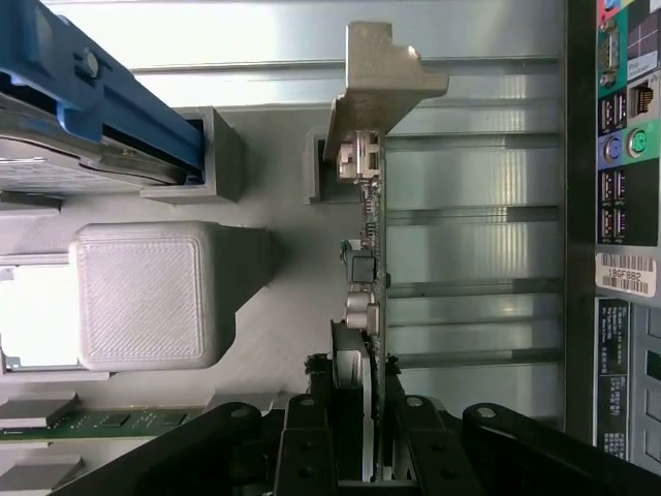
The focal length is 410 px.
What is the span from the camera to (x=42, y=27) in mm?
73

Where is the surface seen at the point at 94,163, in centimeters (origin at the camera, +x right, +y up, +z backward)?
(-7.0, 2.7, -12.0)

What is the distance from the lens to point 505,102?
0.215 m

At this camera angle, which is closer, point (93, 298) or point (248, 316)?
point (93, 298)

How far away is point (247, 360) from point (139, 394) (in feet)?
0.201

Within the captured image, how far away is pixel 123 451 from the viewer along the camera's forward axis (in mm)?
220

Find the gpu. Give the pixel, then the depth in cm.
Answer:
(369, 259), 13.9 cm

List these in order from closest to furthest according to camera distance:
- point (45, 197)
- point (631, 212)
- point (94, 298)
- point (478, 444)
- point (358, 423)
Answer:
point (94, 298)
point (478, 444)
point (358, 423)
point (631, 212)
point (45, 197)

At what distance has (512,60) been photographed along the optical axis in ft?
0.700

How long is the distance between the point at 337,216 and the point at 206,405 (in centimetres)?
12.3

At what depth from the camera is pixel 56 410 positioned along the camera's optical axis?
20.2cm

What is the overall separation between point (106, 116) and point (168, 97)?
5.16 inches

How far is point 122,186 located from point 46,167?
0.064 meters

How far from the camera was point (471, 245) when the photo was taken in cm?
22.1

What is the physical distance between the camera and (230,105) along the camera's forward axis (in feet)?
0.709

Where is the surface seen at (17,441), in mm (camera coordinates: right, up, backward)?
(-148, -89, -190)

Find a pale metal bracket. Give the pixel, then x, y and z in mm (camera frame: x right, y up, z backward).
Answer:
[384,84], at (12, 38, -91)

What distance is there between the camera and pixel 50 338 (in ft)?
0.659

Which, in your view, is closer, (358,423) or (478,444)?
(478,444)
